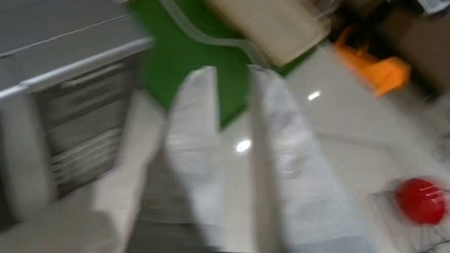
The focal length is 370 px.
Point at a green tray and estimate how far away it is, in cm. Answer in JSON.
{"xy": [183, 46], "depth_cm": 71.2}
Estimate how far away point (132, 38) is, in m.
0.30
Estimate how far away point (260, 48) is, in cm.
74.2
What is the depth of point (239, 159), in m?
0.61
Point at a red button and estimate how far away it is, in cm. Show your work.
Location: (421, 200)
Edges: (421, 178), (421, 225)
Size in pixels = 225 - 178 = 47 px
True size ≈ 7.5 cm
Depth = focal length * true size / size in pixels = 370 * 7.5 / 47 = 59.0 cm
